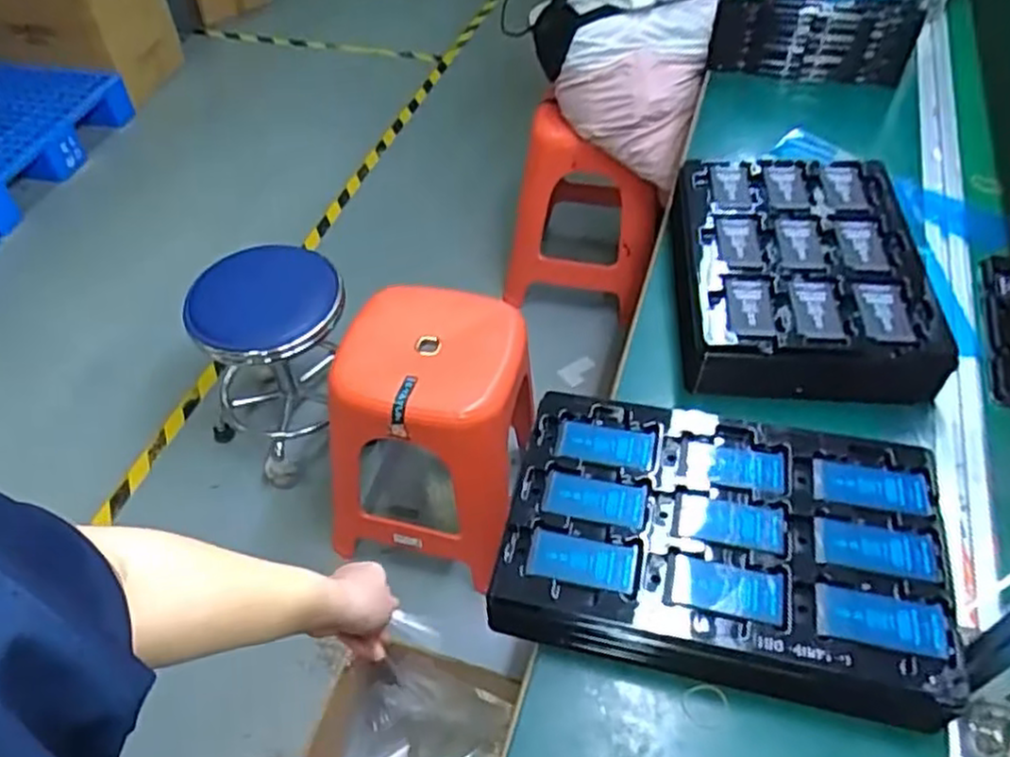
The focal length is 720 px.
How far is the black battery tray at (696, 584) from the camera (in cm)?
60.2
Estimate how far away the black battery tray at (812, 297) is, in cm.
79.6
